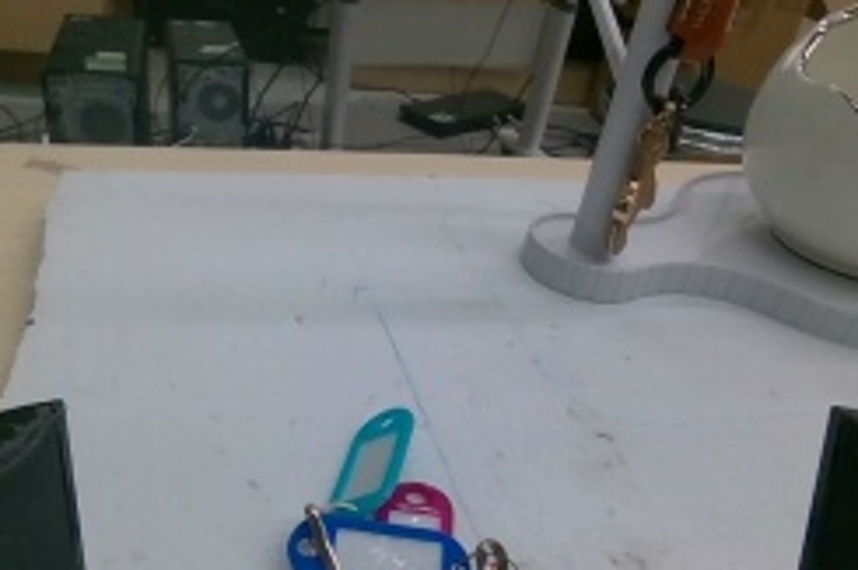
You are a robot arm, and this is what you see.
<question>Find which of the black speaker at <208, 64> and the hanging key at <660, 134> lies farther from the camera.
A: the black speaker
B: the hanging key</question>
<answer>A</answer>
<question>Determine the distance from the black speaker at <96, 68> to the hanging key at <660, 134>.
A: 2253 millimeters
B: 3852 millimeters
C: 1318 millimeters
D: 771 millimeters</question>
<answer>C</answer>
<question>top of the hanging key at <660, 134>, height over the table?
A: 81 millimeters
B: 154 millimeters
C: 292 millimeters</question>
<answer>A</answer>
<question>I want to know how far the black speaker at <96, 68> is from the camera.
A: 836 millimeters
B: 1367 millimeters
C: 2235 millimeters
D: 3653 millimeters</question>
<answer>B</answer>
